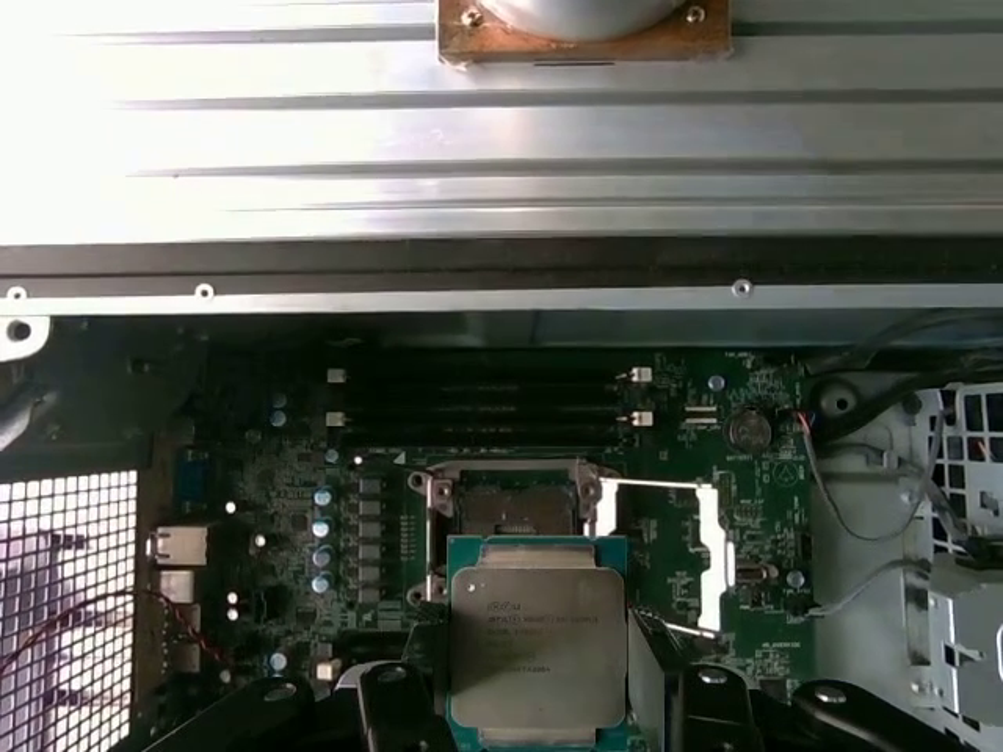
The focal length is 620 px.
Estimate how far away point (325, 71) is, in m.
0.342
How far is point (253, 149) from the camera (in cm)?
33.9
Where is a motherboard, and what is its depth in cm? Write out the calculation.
Pixel: (336, 466)
Endpoints: (177, 517), (807, 523)
Span in the image = √((807 - 177)² + (523 - 517)²) = 630 px
Real span ≈ 30.0 cm
Distance from the camera = focal length × real span / span in the image = 620 × 30.0 / 630 = 29.5 cm
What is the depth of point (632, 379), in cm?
29.2
